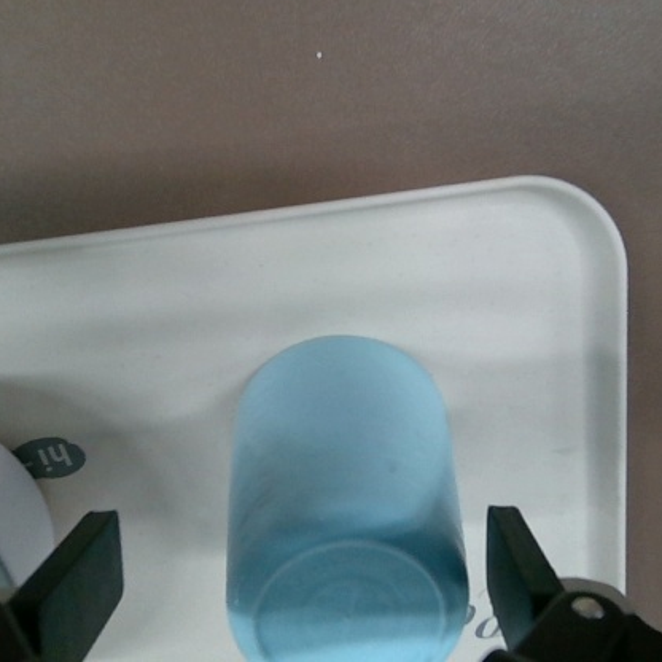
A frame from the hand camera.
**Relative move from jaws to the light blue tumbler at (341, 511)? In cm, please. Roughly is fine.**
Right: 1 cm / up: 2 cm / back: 3 cm

**Left or right of the claw is the beige tray at (468, 257)?
[1] left
[2] right**
2

**The beige tray at (468, 257): how far above or below the gripper axis, as the wrist camera sees it?
[1] up: 7 cm
[2] down: 7 cm**
1

**How far away along the pointing direction is the beige tray at (468, 257) from the gripper fingertips?
[1] 4 cm
[2] 20 cm
[3] 9 cm
[4] 44 cm**
1

